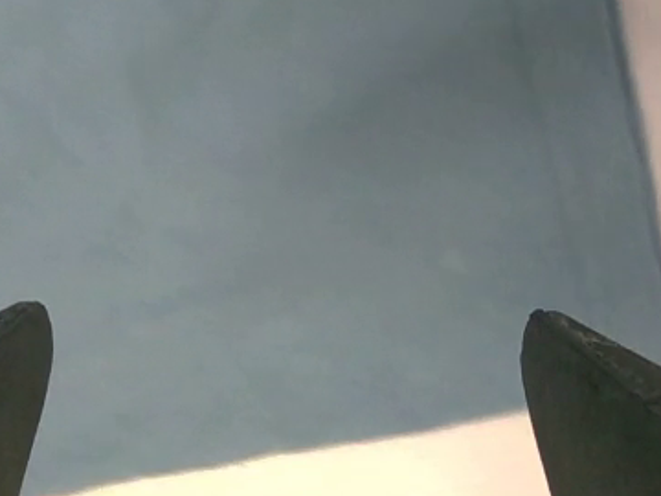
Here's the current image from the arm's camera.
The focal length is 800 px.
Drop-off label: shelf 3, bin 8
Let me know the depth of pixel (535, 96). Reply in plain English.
Pixel (535, 96) sits about 8.4 inches away.
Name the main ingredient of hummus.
Chickpeas
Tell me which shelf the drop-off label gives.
Shelf 3
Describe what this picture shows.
A blue-grey cloth lies on a pale surface, with two dark gripper fingers poking in at the lower left and lower right.
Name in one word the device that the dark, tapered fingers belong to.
Gripper
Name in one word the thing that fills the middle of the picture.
Cloth
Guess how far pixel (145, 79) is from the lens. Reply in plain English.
8.6 inches or so.
